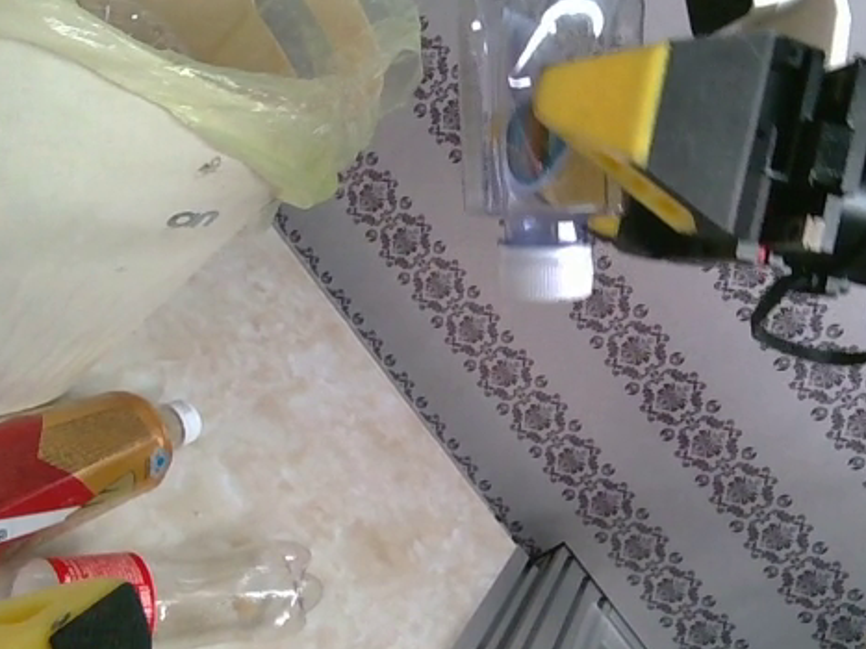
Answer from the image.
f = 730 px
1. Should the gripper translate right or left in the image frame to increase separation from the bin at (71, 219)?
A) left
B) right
B
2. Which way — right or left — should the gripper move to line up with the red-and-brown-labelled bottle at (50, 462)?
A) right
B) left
B
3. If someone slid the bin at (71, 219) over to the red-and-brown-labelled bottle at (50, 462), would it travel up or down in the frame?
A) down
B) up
A
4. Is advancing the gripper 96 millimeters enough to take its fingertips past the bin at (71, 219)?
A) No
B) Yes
A
